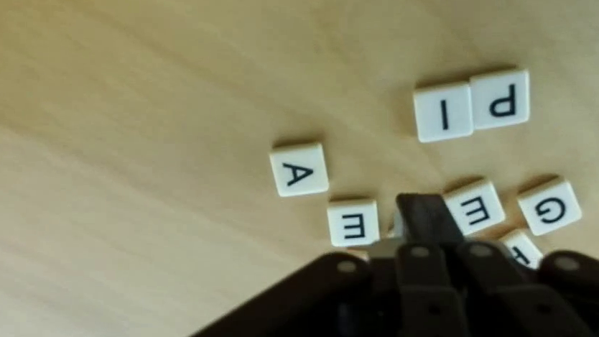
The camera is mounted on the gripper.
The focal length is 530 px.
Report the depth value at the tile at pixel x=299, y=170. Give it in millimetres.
190 millimetres
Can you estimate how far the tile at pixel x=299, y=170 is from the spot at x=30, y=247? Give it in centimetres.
11.7 centimetres
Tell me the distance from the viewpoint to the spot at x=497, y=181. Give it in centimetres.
19.0 centimetres
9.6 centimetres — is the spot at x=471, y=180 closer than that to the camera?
no
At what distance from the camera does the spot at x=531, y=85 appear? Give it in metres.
0.172 metres
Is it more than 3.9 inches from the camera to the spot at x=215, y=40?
yes
